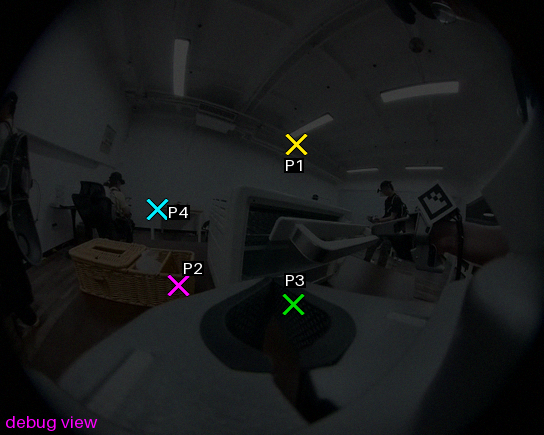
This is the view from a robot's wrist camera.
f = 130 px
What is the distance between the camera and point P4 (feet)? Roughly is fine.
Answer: 6 feet
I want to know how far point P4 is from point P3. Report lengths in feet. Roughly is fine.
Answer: 9 feet
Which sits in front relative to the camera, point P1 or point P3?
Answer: Point P3
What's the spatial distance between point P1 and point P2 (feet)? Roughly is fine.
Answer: 16 feet
